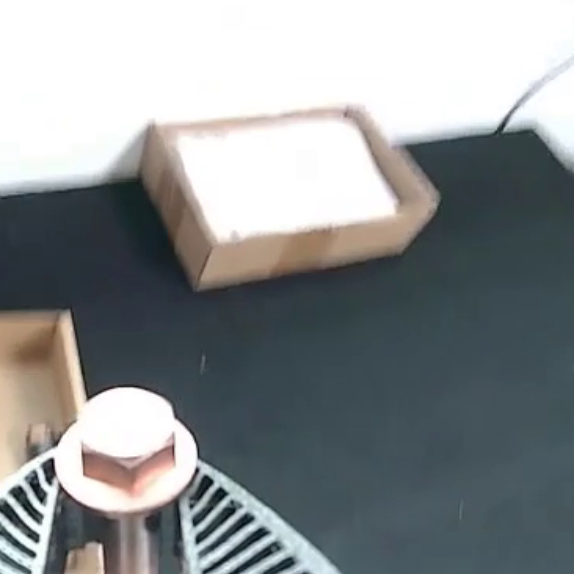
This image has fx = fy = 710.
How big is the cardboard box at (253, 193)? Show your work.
Real size: about 22.0 cm
Edges: (159, 210), (416, 166)
Size in the image = sqrt((416 - 159)^2 + (210 - 166)^2) = 261 px
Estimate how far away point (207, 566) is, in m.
0.10
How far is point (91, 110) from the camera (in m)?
0.53
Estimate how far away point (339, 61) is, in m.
0.58
